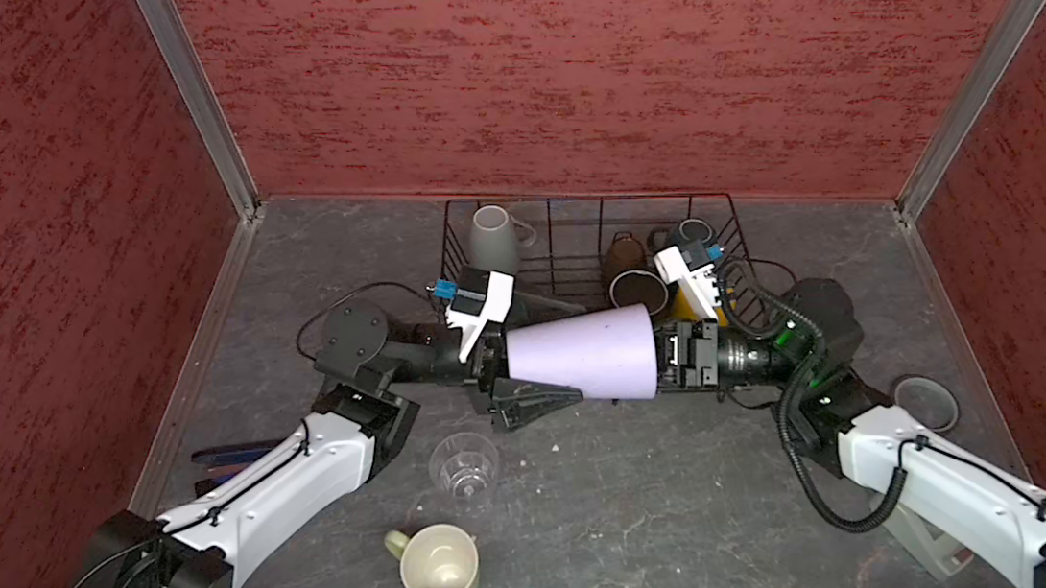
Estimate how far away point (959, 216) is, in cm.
115.5
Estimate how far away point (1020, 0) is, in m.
0.962
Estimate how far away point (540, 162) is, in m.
1.218
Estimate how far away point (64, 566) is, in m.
0.809
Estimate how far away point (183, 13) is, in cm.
99.8
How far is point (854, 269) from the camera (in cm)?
115.8
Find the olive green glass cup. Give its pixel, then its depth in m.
(625, 250), 1.040 m
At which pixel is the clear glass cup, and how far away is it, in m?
(467, 459), 0.880 m
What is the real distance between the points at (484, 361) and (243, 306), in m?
0.643
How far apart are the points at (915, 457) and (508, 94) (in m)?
0.778
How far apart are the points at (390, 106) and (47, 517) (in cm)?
70.8
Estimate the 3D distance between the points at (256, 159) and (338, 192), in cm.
14.8
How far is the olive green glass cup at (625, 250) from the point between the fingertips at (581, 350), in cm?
41.7
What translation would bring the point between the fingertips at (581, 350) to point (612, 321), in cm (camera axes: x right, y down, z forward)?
2.8, -2.8, -2.0
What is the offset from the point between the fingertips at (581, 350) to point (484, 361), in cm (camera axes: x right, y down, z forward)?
-8.8, 0.7, -2.1
